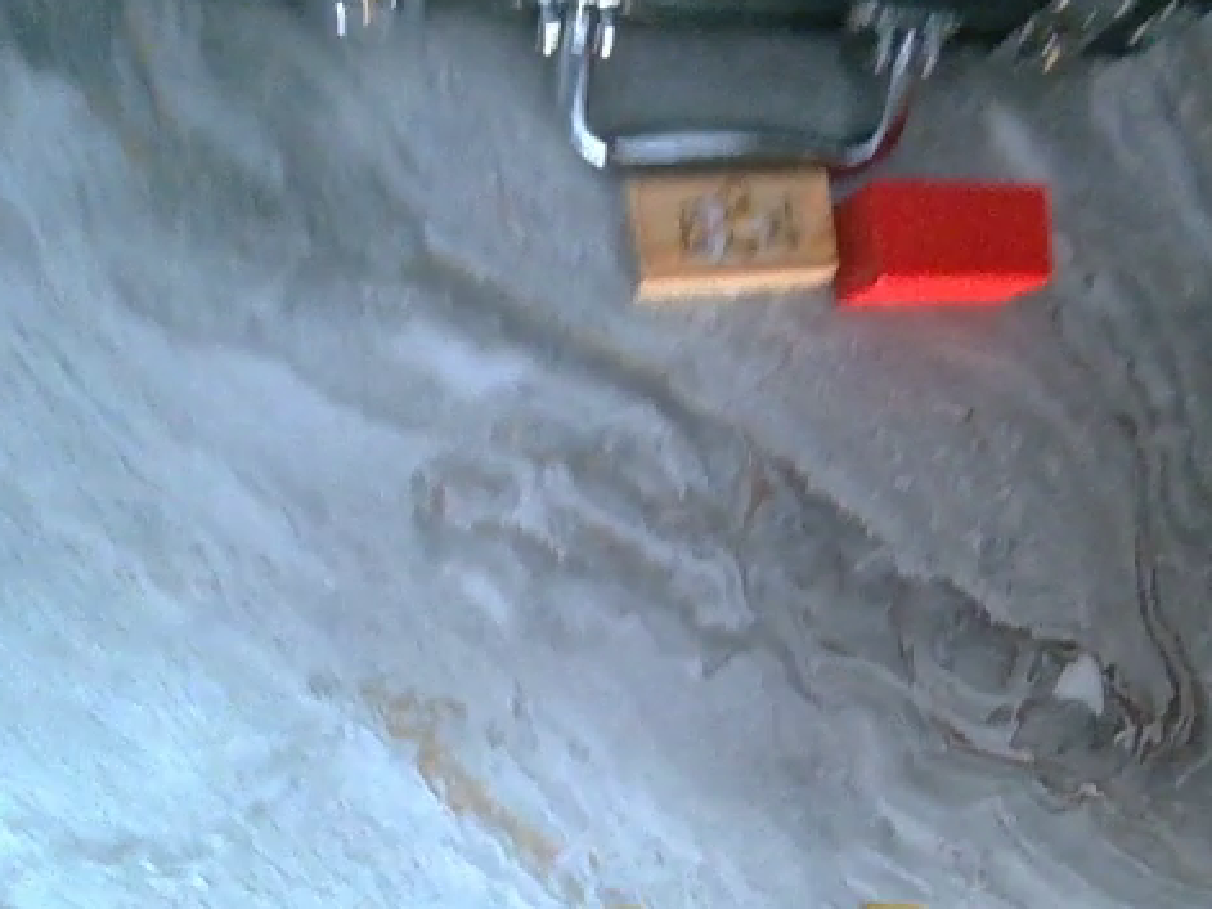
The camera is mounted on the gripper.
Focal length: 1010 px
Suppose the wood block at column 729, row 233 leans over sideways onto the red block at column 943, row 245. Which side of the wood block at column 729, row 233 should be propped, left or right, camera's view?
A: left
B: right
B: right

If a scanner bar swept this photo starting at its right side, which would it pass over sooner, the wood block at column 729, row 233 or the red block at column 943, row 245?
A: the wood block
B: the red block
B: the red block

